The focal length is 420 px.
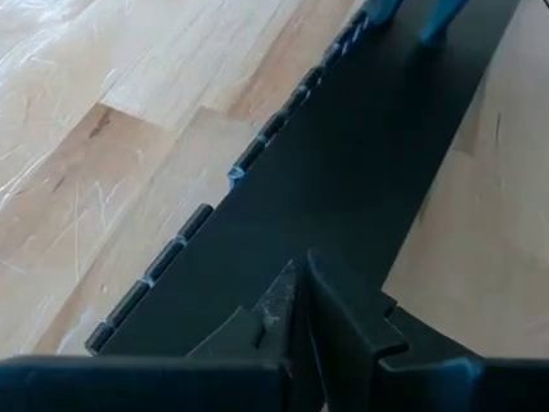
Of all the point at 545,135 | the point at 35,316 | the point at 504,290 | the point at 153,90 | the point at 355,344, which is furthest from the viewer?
the point at 545,135

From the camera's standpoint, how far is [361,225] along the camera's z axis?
0.464ft

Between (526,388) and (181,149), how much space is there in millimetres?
168

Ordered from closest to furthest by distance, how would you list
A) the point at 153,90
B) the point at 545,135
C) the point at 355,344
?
the point at 355,344 < the point at 153,90 < the point at 545,135

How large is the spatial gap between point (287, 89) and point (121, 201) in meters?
0.101

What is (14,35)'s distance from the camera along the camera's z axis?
0.676 feet

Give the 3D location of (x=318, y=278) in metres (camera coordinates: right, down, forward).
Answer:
(0.009, 0.015, 0.089)

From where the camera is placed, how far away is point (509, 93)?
0.239 meters

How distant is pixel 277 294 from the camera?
79mm

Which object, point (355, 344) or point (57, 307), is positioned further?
point (57, 307)

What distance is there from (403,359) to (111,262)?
128mm

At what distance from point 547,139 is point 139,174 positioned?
0.688 feet

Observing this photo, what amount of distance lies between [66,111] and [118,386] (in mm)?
183

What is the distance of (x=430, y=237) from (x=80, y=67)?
7.26 inches

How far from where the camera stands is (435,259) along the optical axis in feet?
0.585

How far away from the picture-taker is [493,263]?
0.181 meters

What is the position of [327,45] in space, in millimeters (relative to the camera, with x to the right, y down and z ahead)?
(30, -91, 236)

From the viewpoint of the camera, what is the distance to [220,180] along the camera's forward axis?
0.181 metres

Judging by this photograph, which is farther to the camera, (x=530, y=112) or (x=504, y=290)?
(x=530, y=112)

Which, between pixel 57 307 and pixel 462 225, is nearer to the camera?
pixel 57 307

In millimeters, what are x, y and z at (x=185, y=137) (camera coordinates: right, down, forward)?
(-41, -32, 190)

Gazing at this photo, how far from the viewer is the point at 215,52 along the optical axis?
22.0 cm

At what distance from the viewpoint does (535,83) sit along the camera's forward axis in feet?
0.809
